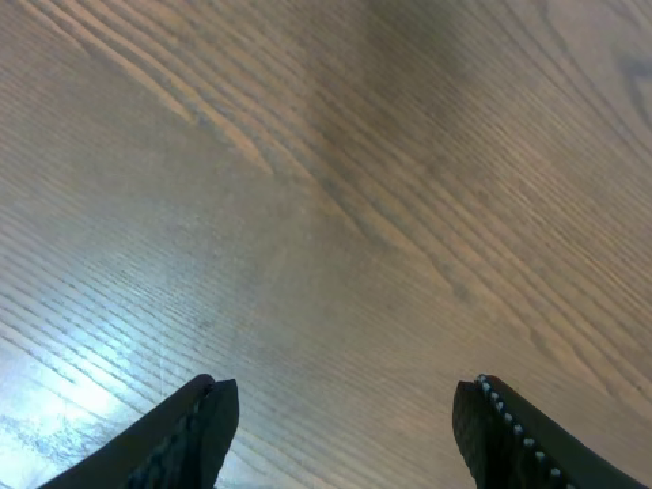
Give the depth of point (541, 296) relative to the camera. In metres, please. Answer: 0.355 m
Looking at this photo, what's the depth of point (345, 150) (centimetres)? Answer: 31.9 cm
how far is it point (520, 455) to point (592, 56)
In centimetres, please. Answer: 39.9 cm
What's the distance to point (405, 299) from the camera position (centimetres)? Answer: 33.1 cm
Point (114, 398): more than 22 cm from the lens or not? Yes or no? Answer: yes
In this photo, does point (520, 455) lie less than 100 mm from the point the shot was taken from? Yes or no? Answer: yes
